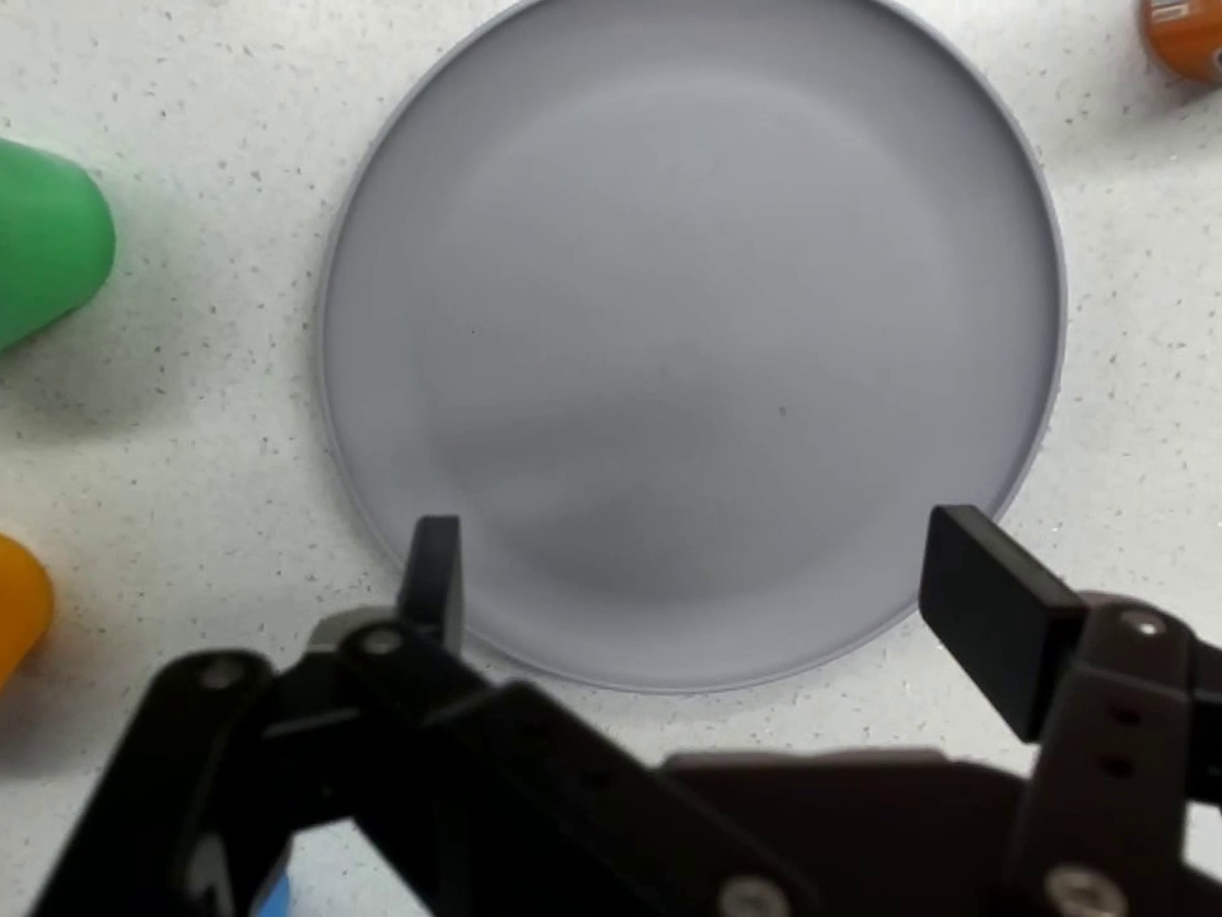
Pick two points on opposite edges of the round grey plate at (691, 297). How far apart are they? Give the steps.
Actual size: about 26.5 cm
Edges: (322, 345), (1059, 345)
Apparent size = 1059 - 322 = 737 px
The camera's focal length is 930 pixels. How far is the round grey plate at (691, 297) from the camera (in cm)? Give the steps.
Depth = focal length * actual size / apparent size = 930 * 26.5 / 737 = 33.4 cm
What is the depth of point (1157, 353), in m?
0.347
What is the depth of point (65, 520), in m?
0.367
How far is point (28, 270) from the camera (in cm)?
25.7
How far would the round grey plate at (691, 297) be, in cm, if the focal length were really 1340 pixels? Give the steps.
Depth = focal length * actual size / apparent size = 1340 * 26.5 / 737 = 48.2 cm
